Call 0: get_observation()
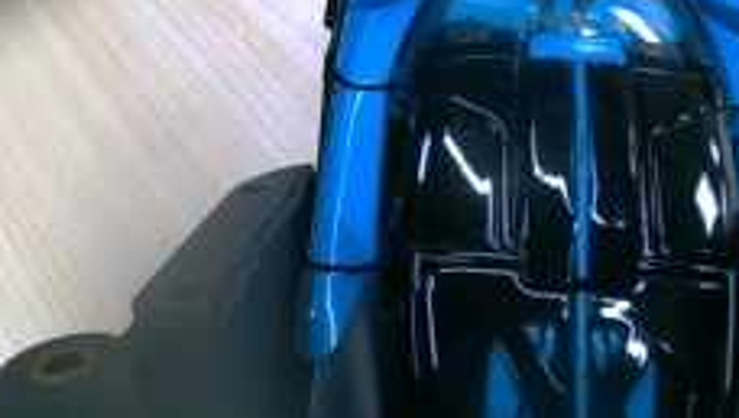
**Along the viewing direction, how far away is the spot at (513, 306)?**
Around 2.9 inches.

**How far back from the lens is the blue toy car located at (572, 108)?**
Approximately 3.0 inches.

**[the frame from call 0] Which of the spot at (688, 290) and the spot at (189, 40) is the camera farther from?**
The spot at (189, 40) lies farther out.

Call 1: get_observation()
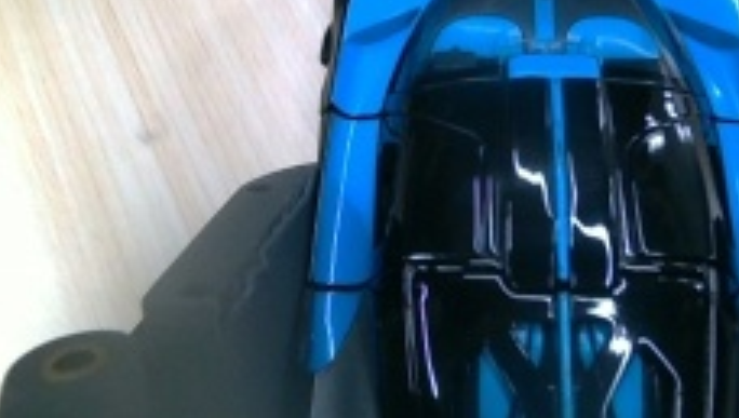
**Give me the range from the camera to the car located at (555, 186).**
I'd estimate 2.9 inches.

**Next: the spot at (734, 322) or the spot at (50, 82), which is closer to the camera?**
The spot at (734, 322) is the nearer one.

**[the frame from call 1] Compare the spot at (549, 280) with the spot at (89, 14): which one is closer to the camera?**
The nearer one is the spot at (549, 280).

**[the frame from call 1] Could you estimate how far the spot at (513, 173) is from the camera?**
Around 3.0 inches.

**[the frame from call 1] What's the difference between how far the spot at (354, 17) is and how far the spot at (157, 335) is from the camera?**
by 1.0 inches

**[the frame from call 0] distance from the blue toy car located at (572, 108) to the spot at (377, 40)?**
Approximately 1.0 inches.

